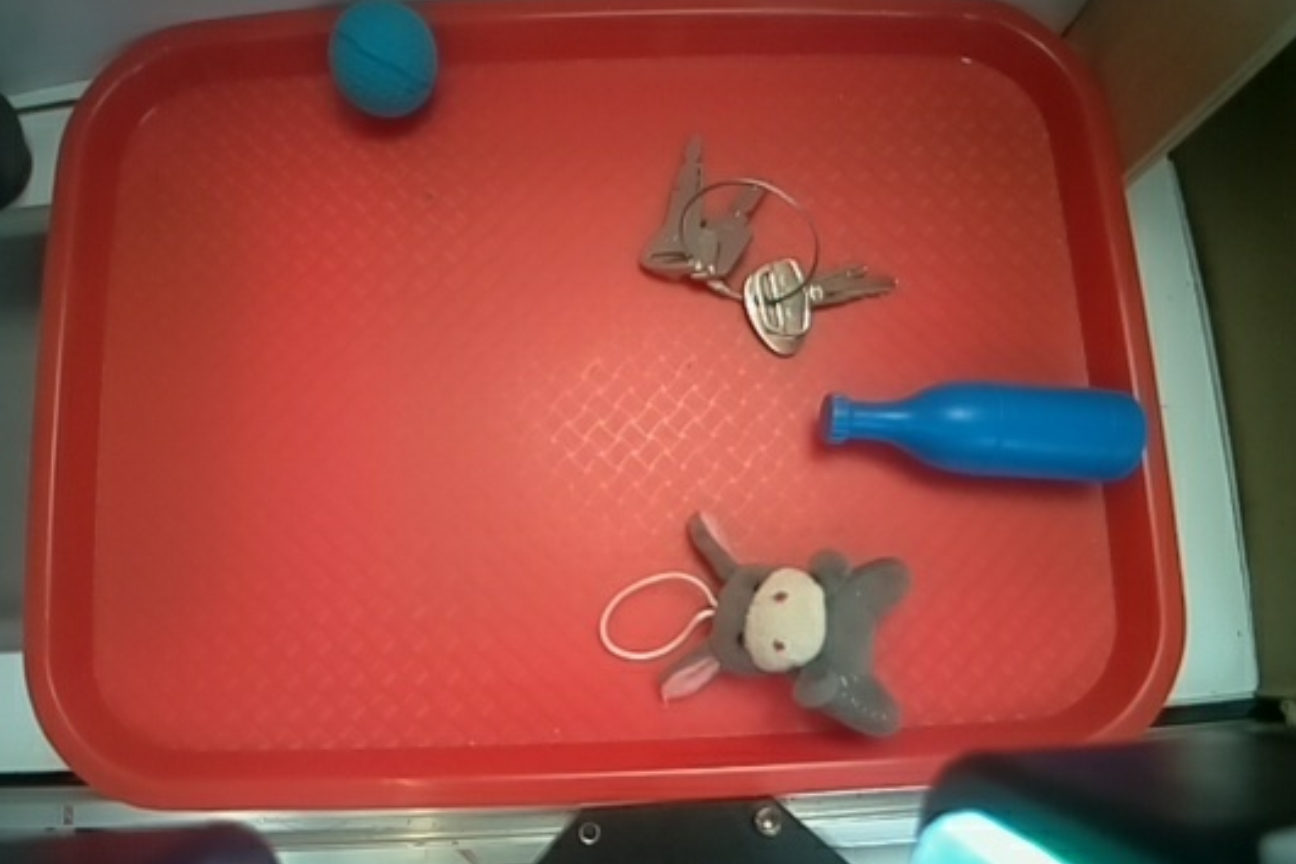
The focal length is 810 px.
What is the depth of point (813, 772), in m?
0.275
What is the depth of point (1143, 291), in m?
0.320
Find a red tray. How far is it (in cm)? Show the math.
Pixel: (611, 757)
Edge pixels: (35, 422), (1151, 374)
Size in pixels = sqrt((1151 - 35)^2 + (422 - 374)^2) = 1117 px
True size: about 42.1 cm
Distance from the camera = focal length * true size / size in pixels = 810 * 42.1 / 1117 = 30.5 cm
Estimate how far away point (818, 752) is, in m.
0.279
